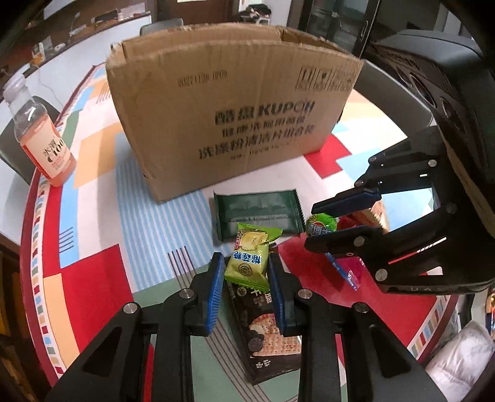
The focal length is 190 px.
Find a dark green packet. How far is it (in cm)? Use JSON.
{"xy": [274, 208], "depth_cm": 19.6}
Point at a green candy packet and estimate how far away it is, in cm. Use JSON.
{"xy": [246, 267], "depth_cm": 11.9}
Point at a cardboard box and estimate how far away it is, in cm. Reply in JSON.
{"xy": [212, 104], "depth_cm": 12.0}
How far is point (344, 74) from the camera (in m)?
0.133
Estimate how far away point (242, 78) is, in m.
0.110
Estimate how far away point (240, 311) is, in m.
0.138
